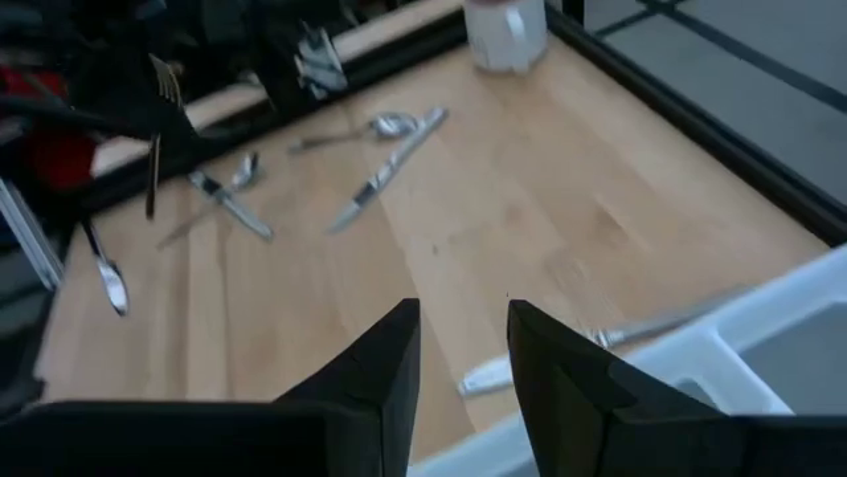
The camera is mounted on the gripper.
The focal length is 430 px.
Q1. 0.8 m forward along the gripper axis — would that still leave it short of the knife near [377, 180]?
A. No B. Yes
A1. A

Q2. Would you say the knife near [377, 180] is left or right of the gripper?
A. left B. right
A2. A

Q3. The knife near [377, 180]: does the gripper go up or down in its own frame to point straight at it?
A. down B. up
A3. A

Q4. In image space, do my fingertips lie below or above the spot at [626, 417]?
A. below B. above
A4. B

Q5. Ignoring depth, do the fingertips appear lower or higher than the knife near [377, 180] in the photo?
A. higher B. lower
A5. B

